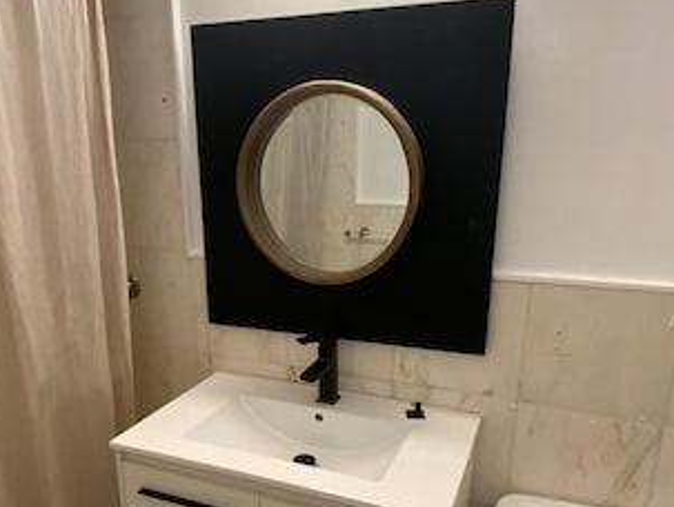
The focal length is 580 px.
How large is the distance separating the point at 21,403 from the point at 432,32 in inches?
47.4

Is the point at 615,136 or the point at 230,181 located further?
the point at 230,181

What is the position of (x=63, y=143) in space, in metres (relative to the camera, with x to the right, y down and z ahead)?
(-0.64, -0.24, 1.35)

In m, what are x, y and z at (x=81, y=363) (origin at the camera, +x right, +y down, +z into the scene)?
(-0.64, 0.28, 1.39)

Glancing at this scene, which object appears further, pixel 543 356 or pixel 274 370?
pixel 274 370

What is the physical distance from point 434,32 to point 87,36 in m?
0.81

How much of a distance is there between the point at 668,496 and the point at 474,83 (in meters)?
0.98

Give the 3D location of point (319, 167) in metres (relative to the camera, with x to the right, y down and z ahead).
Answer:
(-0.05, -0.19, 1.44)

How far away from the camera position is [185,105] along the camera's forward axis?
5.06ft

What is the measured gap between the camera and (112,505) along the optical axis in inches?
60.1

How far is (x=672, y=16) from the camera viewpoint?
3.83 feet

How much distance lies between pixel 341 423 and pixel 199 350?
502 mm

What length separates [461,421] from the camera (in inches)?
52.2

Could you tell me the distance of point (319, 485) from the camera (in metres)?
1.03

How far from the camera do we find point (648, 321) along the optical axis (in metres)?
1.22

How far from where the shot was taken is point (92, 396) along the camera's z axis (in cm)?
141

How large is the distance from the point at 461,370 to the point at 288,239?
0.53 metres

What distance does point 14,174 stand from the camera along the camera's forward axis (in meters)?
1.22

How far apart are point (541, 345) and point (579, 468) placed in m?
0.30

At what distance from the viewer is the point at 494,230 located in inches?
51.0

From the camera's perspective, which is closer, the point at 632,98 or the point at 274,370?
the point at 632,98
